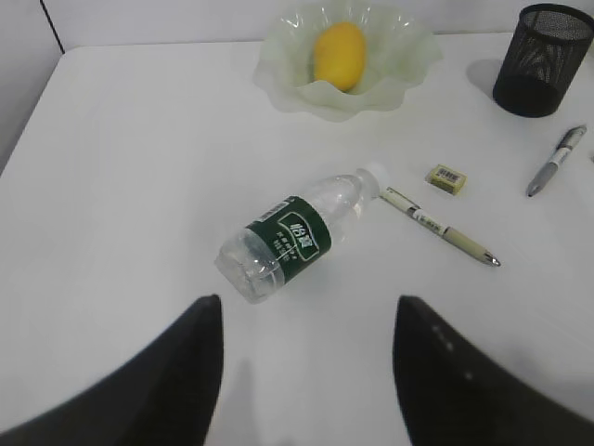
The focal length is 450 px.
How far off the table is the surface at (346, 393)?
0.0 cm
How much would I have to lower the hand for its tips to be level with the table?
23.5 cm
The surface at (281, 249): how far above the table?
5.2 cm
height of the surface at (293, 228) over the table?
5.5 cm
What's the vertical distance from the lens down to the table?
34.9 cm
